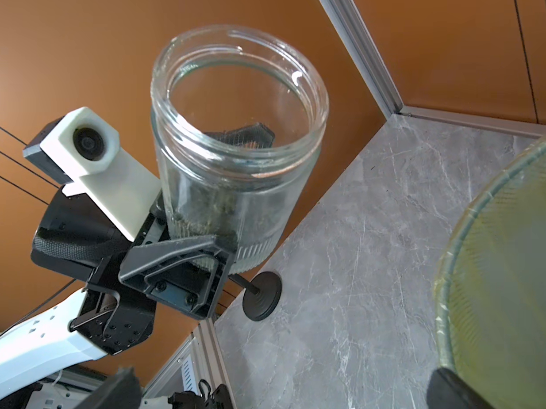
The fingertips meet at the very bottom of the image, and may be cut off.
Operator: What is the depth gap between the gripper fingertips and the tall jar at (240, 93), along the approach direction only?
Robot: 3.4 inches
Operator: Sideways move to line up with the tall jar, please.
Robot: left by 0.8 inches
